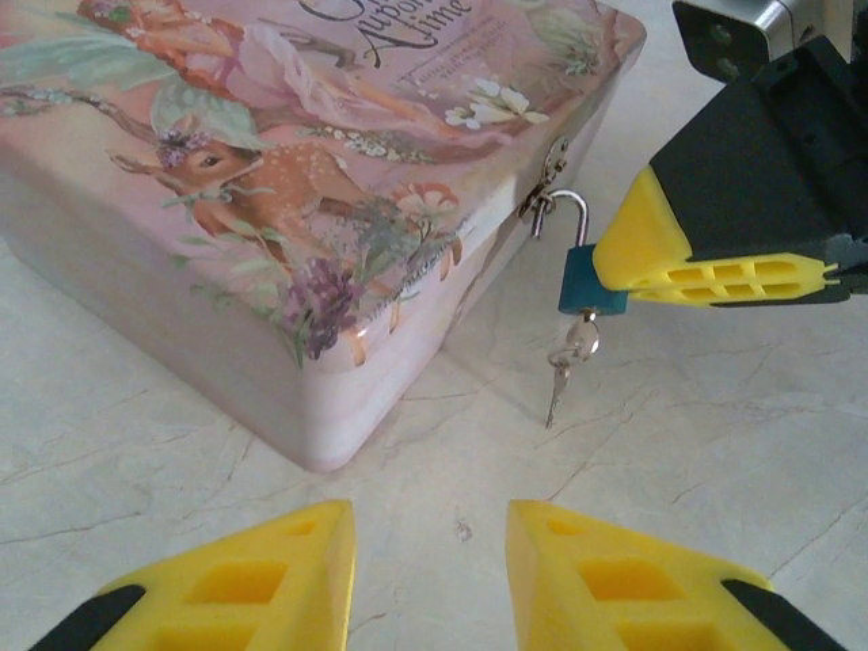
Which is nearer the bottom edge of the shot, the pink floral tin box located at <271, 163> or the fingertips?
the fingertips
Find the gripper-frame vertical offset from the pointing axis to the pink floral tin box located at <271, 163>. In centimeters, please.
up 4.8 cm
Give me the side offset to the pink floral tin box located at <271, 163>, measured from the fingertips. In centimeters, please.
left 4.4 cm
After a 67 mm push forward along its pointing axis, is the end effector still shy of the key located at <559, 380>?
yes
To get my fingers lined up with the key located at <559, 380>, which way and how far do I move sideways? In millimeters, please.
right 53 mm
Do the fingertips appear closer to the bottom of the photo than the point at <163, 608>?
no
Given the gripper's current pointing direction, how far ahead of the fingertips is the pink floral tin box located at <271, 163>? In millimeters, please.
85 mm
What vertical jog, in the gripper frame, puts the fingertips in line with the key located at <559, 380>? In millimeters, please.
down 41 mm
